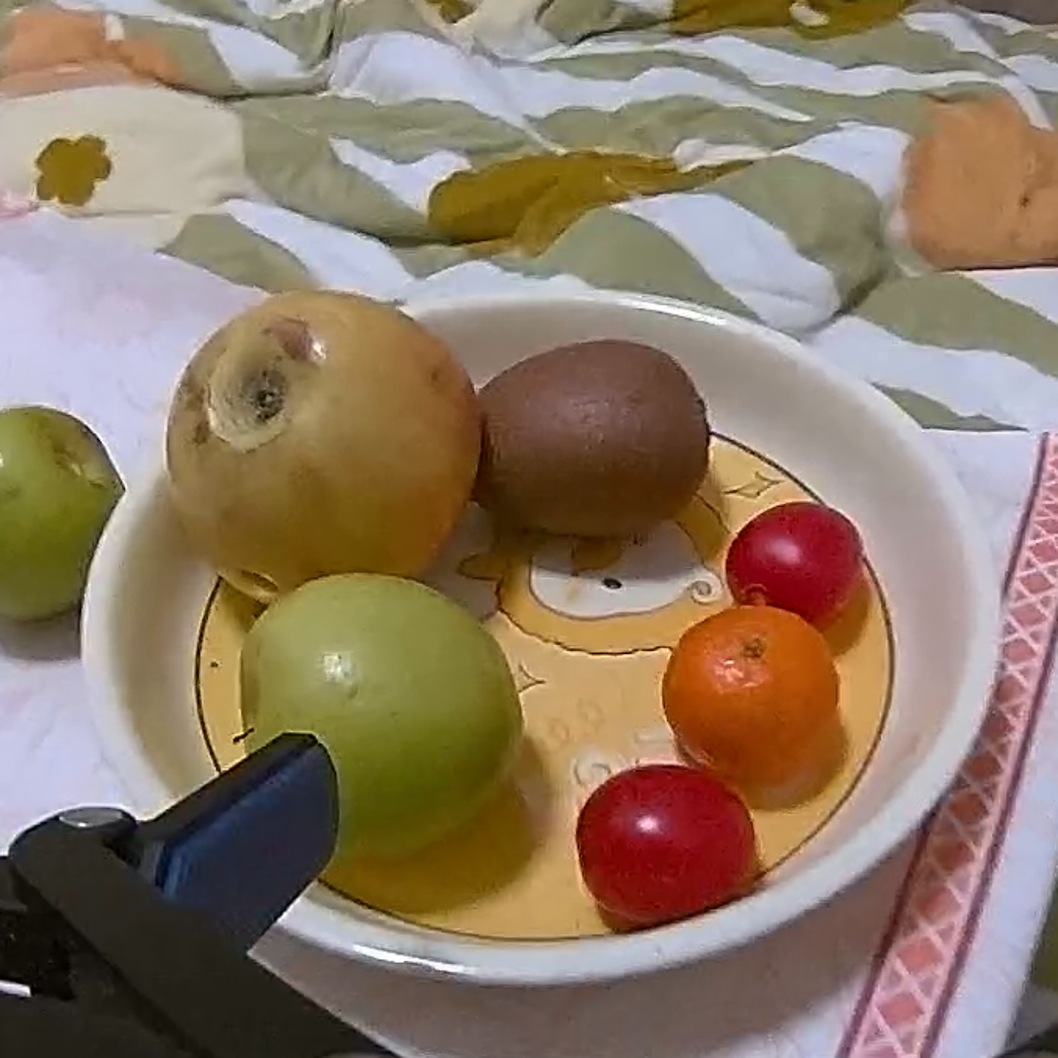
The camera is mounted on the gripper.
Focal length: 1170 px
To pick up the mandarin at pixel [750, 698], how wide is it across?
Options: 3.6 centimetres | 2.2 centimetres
3.6 centimetres
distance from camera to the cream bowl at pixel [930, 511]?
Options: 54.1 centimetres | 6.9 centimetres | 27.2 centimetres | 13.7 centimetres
27.2 centimetres
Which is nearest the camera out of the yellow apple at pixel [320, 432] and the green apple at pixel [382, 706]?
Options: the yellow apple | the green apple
the green apple
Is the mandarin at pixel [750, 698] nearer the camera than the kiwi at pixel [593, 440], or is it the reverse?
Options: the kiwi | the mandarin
the mandarin
